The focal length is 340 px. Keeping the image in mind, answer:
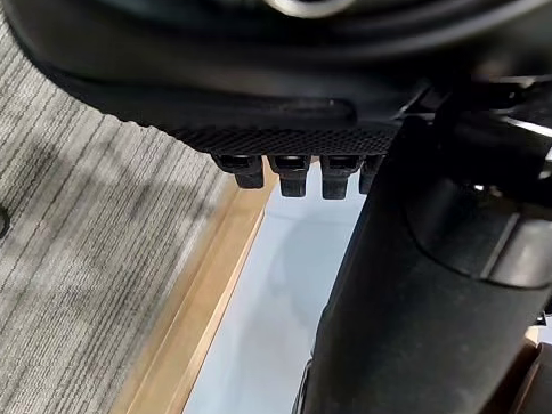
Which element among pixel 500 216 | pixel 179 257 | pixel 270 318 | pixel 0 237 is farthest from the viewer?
pixel 179 257

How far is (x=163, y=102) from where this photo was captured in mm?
64

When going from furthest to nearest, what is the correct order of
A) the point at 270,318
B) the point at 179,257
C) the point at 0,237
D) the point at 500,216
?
the point at 179,257 > the point at 0,237 > the point at 270,318 > the point at 500,216

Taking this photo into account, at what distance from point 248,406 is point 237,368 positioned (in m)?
0.04

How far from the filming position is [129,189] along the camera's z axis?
1.800ft

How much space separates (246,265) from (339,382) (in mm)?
372

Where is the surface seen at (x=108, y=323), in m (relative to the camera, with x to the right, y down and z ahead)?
(-0.239, 0.170, 0.540)

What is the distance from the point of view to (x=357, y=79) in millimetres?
54

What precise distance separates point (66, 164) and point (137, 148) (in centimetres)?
9.0

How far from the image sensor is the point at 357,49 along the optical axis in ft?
0.17

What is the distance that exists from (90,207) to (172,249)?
0.413ft

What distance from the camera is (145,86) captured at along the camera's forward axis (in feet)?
0.20

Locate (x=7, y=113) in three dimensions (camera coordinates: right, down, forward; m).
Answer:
(-0.337, -0.118, 0.494)

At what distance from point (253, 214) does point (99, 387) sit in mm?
341

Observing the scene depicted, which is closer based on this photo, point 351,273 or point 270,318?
point 351,273

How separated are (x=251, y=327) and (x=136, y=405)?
27.0 cm

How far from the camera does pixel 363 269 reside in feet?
0.19

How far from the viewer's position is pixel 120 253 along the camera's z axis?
1.786 ft

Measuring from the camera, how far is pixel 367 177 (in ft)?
0.51

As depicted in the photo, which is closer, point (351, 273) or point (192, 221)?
point (351, 273)

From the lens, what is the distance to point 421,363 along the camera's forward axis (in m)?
0.05

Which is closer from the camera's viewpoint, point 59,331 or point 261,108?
point 261,108

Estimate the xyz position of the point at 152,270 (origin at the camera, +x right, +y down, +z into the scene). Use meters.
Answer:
(-0.187, 0.099, 0.562)
